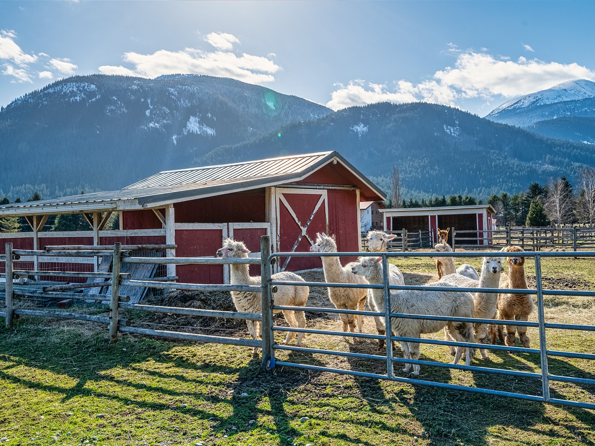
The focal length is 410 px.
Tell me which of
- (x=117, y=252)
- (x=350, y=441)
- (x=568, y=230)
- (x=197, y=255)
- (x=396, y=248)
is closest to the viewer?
(x=350, y=441)

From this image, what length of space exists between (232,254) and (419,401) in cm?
375

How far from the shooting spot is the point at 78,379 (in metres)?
5.33

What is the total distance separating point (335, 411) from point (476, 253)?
213cm

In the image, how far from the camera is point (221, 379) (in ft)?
17.0

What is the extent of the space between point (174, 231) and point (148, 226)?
2.98 meters

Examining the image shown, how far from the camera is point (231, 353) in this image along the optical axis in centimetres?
633

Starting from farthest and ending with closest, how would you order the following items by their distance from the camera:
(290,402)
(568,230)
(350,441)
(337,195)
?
1. (568,230)
2. (337,195)
3. (290,402)
4. (350,441)

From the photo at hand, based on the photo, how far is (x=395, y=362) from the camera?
221 inches

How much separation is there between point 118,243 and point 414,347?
16.6 ft

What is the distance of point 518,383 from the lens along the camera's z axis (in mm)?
4762

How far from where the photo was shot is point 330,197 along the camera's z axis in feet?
51.8

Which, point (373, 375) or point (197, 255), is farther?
point (197, 255)

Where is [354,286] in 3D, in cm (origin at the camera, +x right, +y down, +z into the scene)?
(67, 74, 482)

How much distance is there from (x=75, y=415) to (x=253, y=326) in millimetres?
2692

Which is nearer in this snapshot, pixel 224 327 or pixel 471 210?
pixel 224 327

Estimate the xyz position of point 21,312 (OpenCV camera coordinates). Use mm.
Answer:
(-5593, 1823, 8328)

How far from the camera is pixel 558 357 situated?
19.6 feet

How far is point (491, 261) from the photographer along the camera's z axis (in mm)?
5531

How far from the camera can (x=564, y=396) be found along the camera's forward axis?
14.5 ft

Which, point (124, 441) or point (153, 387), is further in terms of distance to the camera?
point (153, 387)

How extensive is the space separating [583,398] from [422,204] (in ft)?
185

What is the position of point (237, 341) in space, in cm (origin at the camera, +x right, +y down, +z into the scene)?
(-84, 166, 572)
